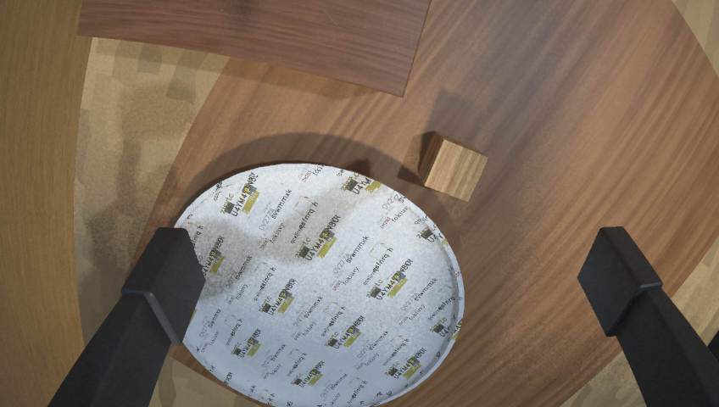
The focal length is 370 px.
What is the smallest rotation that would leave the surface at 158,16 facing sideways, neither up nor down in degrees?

90 degrees.

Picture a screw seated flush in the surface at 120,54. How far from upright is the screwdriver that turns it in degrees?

0 degrees.

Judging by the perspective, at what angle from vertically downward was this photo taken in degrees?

21 degrees.

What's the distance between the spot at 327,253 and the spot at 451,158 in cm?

10.5 cm.

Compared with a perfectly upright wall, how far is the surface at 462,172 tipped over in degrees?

90 degrees.

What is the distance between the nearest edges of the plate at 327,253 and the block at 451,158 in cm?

1.4 cm.

